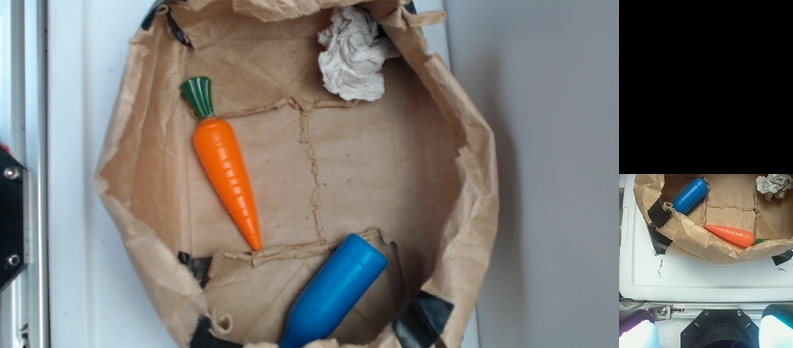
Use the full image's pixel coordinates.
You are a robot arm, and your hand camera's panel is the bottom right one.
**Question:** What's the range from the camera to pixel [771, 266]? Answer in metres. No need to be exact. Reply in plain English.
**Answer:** The range from the camera to pixel [771, 266] is 0.28 metres.

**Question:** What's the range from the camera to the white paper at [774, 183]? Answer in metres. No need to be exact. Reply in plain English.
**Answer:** The range from the camera to the white paper at [774, 183] is 0.25 metres.

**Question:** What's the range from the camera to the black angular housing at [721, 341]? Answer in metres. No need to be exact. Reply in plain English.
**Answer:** The range from the camera to the black angular housing at [721, 341] is 0.19 metres.

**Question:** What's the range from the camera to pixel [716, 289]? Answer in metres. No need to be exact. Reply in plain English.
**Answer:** The range from the camera to pixel [716, 289] is 0.28 metres.

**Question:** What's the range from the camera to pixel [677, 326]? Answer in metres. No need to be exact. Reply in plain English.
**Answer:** The range from the camera to pixel [677, 326] is 0.29 metres.

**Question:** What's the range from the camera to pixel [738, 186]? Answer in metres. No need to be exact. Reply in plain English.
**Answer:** The range from the camera to pixel [738, 186] is 0.30 metres.

